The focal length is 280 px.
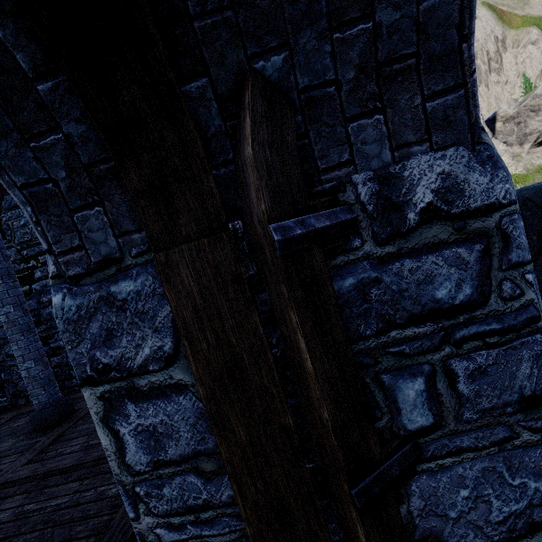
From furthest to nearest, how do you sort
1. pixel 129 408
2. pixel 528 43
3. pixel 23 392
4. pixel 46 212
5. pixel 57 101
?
pixel 528 43
pixel 23 392
pixel 129 408
pixel 46 212
pixel 57 101

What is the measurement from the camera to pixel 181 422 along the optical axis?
57.7 inches

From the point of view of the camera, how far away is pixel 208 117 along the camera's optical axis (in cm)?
124

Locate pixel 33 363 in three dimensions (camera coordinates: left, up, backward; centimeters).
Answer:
(498, -194, -587)

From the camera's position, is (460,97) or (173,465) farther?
(173,465)

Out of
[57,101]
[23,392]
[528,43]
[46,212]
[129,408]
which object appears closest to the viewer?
[57,101]

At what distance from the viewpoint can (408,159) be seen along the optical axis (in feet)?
4.22

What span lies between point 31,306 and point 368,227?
1018 centimetres

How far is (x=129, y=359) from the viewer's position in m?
1.45

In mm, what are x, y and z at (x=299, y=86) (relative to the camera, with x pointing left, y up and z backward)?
(-120, 778, -1214)

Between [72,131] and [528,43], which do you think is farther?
[528,43]

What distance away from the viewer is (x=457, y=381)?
4.47 feet

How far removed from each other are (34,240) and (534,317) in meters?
10.8

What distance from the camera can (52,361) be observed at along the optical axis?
8.06 meters

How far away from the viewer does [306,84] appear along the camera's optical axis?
1.21 meters

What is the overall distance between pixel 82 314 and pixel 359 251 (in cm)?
142

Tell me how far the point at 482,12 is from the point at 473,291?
73981 mm

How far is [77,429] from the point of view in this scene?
535 centimetres

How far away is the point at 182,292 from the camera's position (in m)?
1.39

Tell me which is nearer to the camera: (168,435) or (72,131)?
(72,131)

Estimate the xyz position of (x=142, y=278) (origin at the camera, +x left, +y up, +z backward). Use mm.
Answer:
(639, -36, -1410)

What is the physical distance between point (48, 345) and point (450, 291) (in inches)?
400

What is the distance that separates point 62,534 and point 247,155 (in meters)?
4.17
